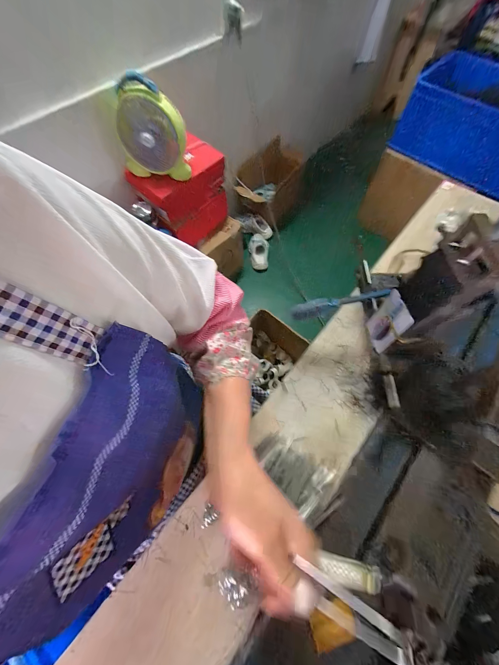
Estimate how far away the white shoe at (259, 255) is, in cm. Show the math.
Opposite edges: (258, 233), (258, 271)
Physical size parallel to the image plane ≈ 22.3 cm
Apparent size = 271 - 233 = 38 px
Focal length ≈ 240 px
Distance from the camera = focal length × physical size / apparent size = 240 × 22.3 / 38 = 140.8 cm
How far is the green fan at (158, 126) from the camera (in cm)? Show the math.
Opposite edges: (135, 71), (148, 177)
Physical size parallel to the image plane ≈ 35.2 cm
Apparent size = √((148 - 135)² + (177 - 71)²) = 107 px
Distance from the camera = focal length × physical size / apparent size = 240 × 35.2 / 107 = 79.0 cm
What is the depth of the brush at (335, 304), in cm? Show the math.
Opposite edges: (291, 312), (390, 293)
Physical size parallel to the image plane ≈ 16.8 cm
Apparent size = √((390 - 291)² + (312 - 293)²) = 101 px
Distance from the camera = focal length × physical size / apparent size = 240 × 16.8 / 101 = 39.9 cm
